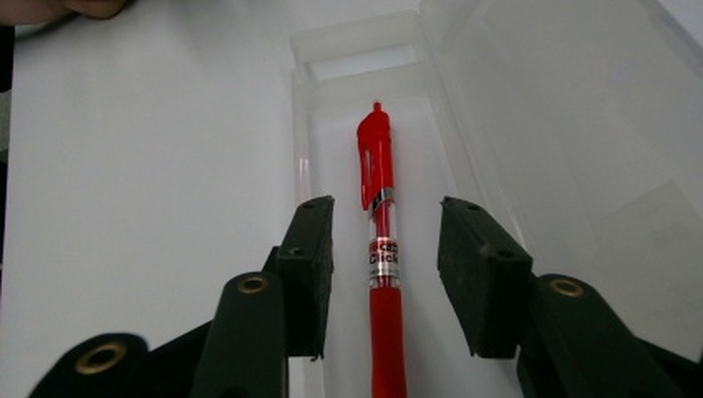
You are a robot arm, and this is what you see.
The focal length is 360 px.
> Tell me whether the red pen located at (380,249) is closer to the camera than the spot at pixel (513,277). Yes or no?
No.
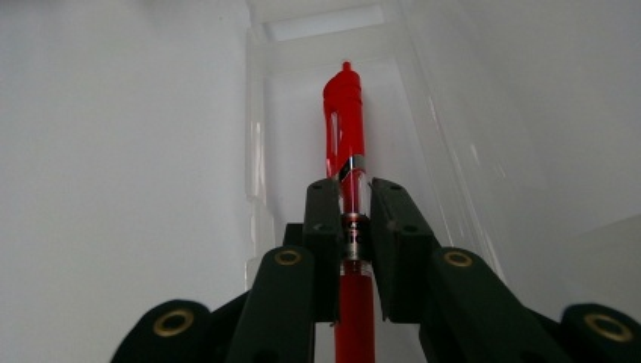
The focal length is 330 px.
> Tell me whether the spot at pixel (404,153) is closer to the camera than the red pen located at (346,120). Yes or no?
No.
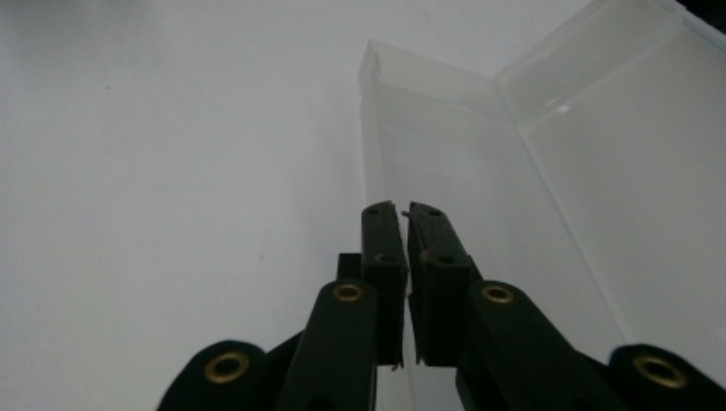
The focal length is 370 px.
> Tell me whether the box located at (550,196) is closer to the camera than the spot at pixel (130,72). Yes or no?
Yes.
